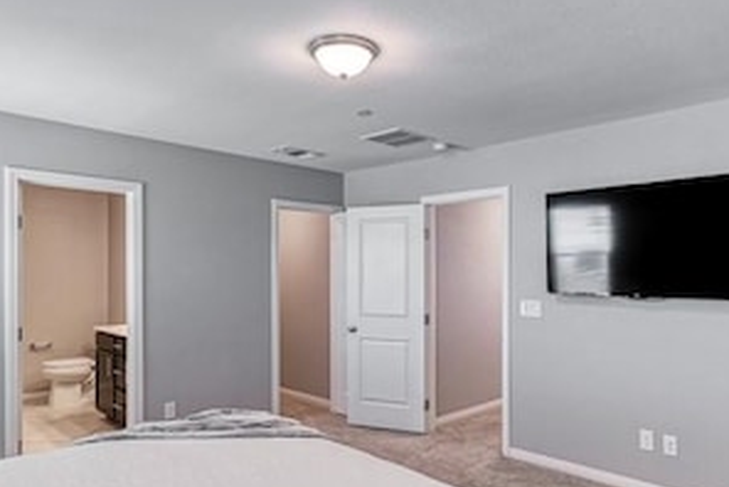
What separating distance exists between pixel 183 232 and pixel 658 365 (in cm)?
345

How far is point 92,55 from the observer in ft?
9.34

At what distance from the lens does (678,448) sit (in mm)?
3444

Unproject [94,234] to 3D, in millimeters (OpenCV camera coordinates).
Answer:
(-2997, -64, 6887)

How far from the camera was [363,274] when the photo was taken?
5469 millimetres

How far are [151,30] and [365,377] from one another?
12.0 ft

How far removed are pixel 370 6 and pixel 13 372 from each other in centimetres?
310

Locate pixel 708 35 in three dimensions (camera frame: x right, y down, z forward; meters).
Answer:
(1.45, -0.86, 2.52)

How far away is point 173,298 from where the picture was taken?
4.56 m

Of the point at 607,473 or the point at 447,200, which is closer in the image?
the point at 607,473

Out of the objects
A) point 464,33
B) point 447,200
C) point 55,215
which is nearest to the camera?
point 464,33

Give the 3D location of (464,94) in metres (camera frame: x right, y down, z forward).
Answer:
(0.56, -0.81, 3.35)

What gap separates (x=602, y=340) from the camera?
3.87 meters

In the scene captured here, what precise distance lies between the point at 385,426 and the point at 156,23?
12.8 feet

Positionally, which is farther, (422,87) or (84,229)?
(84,229)

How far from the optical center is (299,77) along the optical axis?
122 inches

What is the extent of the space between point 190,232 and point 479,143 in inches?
90.3

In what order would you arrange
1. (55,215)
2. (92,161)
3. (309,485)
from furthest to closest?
(55,215) → (92,161) → (309,485)

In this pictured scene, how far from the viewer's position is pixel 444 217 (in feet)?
18.4

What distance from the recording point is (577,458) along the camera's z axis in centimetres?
394

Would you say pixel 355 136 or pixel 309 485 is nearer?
pixel 309 485

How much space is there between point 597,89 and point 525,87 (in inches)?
15.8

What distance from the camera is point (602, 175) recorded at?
393cm
